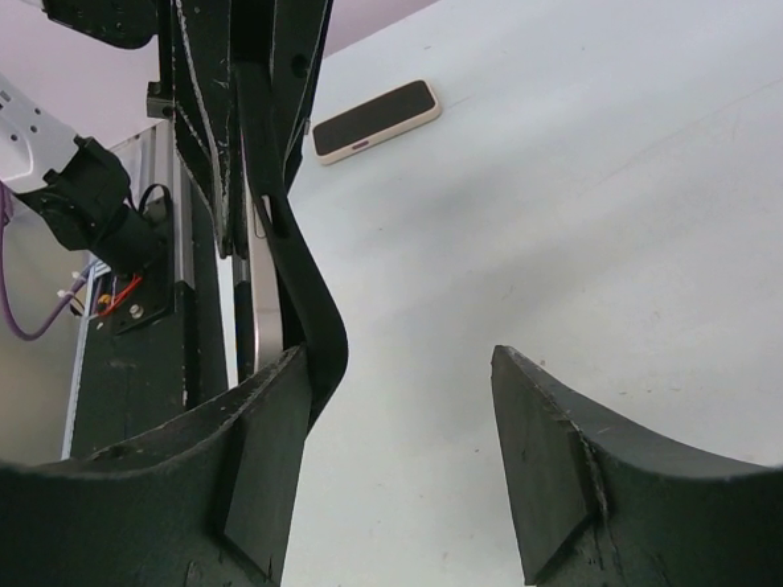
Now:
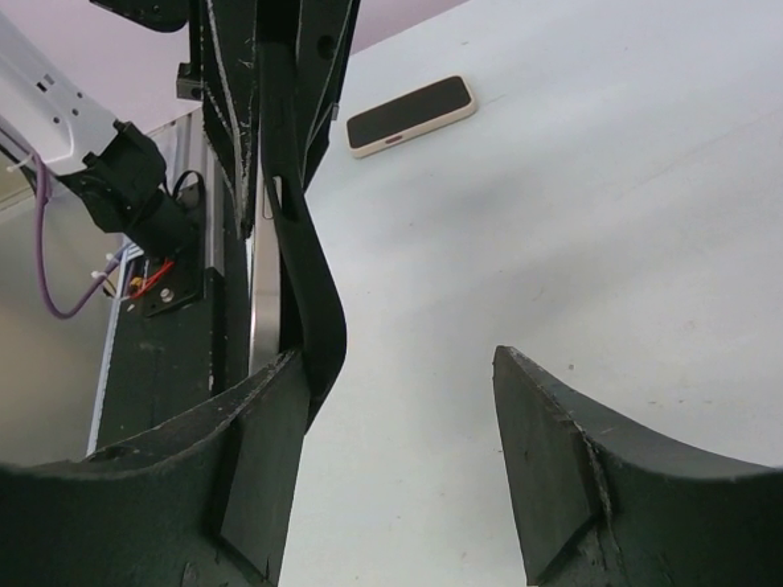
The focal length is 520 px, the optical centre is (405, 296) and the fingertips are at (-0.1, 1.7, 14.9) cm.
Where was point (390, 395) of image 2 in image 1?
[369, 400]
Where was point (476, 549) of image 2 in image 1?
[458, 549]
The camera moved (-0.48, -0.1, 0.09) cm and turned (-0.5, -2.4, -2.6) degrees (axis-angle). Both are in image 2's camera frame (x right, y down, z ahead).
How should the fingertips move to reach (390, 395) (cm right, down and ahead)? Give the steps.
In image 1: (369, 400)
Lens distortion: small
Without the rotation = (369, 400) rotated by (0.5, 2.4, 2.6) degrees = (386, 394)
Shift in x = 386 - 390 = -4 px, too small to triangulate
Estimated depth ≈ 39.9 cm
Right of the camera = (x - centre x) · depth / focal length = (390 - 405) · 39.9 / 520 = -1.2 cm
Down from the camera = (y - centre y) · depth / focal length = (395 - 296) · 39.9 / 520 = 7.6 cm
Offset = (right, down, depth) - fingertips = (-1.2, 7.6, 39.9) - (-0.1, 1.7, 14.9) = (-1.1, 5.9, 25.0) cm
Between the fingers? no
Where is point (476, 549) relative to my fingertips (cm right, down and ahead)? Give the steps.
In image 1: (458, 549)
Lens distortion: small
Without the rotation = (458, 549) rotated by (0.5, 2.4, 2.6) degrees = (468, 547)
Shift in x = 468 - 476 = -8 px, too small to triangulate
Estimated depth ≈ 31.7 cm
Right of the camera ≈ 4.4 cm
Down from the camera ≈ 15.6 cm
Offset = (right, down, depth) - fingertips = (4.4, 15.6, 31.7) - (-0.1, 1.7, 14.9) = (4.5, 13.9, 16.8) cm
Between the fingers? no
